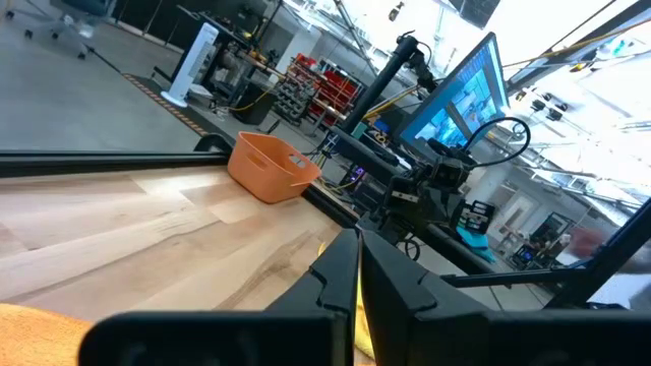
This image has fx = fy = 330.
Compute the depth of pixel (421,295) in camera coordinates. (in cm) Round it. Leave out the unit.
6
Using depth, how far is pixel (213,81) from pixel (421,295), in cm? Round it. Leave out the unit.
414
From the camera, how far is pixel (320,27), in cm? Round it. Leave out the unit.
431
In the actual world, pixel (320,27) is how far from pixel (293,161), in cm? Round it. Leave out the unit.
399
